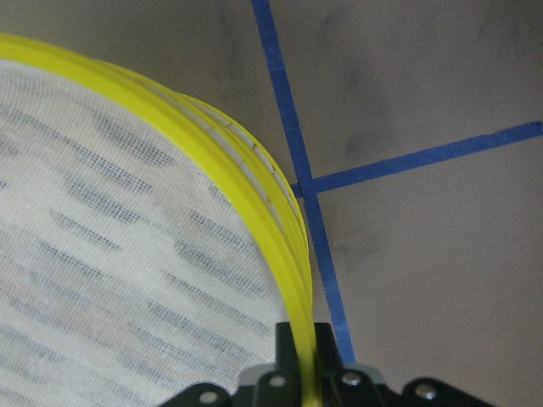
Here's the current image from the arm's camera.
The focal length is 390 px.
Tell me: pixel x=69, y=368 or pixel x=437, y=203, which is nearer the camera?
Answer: Pixel x=69, y=368.
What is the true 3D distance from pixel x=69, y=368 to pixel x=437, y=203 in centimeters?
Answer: 22.8cm.
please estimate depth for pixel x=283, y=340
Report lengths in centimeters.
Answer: 14.1cm.
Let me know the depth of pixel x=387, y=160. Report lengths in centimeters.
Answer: 25.3cm.
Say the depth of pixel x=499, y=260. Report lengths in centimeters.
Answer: 26.8cm.
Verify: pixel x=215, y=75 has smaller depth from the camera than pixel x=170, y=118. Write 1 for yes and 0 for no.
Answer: 0
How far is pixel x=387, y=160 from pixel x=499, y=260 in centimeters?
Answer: 10.6cm.
